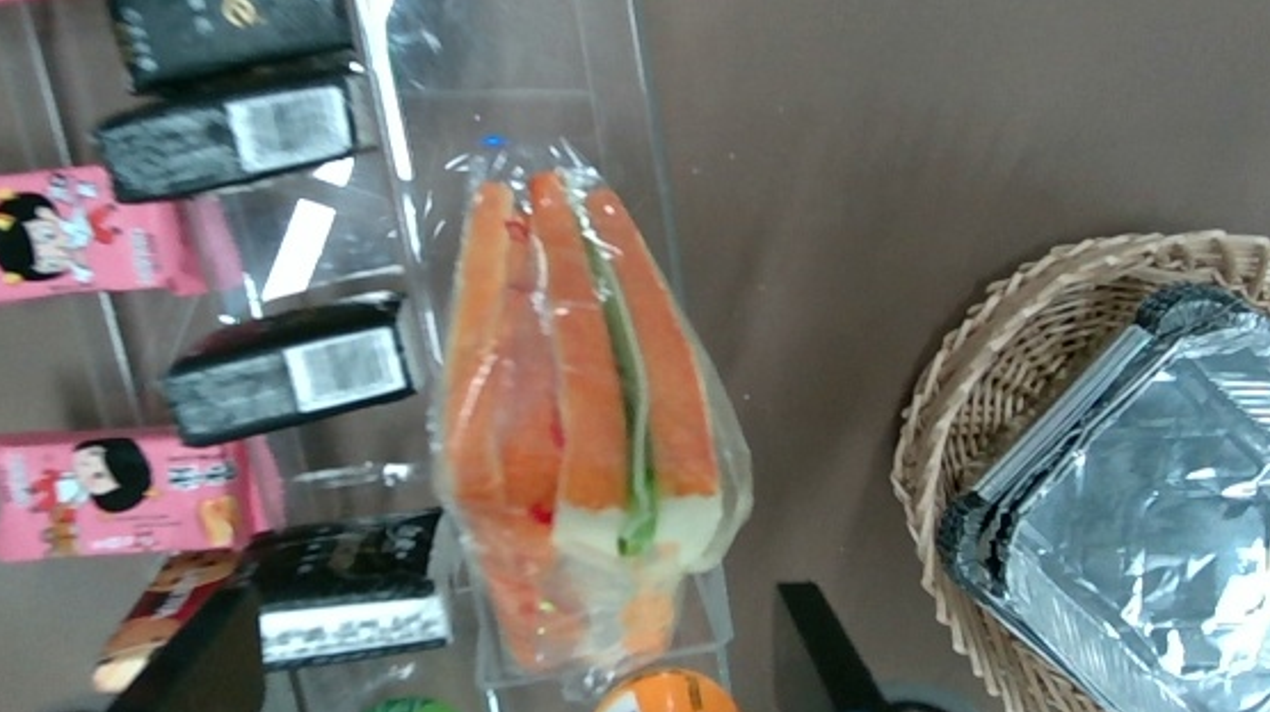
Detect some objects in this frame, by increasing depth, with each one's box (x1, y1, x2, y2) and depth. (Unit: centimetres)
bagged sandwich: [434, 157, 751, 673]; 15.8 cm
black snack box: [94, 68, 365, 203]; 24.8 cm
black snack box: [162, 297, 413, 445]; 26.3 cm
black snack box: [238, 509, 450, 671]; 28.1 cm

